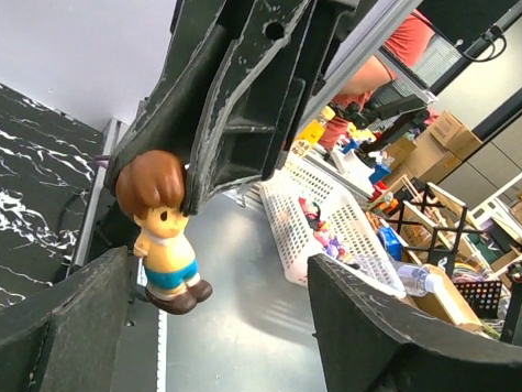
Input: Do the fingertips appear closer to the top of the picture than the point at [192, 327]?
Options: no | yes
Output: yes
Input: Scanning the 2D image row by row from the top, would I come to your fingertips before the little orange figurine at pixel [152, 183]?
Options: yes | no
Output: no
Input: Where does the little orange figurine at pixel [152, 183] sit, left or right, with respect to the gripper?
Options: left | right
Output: left
